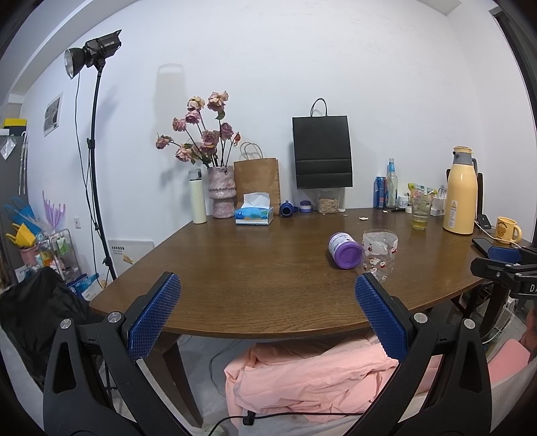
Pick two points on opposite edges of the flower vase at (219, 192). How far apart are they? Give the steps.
Actual size ~ 12.6 cm
Endpoints: (208, 193), (236, 191)
Size in pixels = sqrt((236 - 208)**2 + (193 - 191)**2) = 28 px
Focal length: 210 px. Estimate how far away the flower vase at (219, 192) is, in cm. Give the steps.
Depth = focal length * actual size / size in pixels = 210 * 12.6 / 28 = 94.5 cm
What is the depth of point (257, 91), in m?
0.911
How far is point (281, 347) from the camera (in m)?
0.377
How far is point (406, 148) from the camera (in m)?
0.937
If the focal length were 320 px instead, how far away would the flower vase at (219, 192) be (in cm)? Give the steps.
Depth = focal length * actual size / size in pixels = 320 * 12.6 / 28 = 144.0 cm
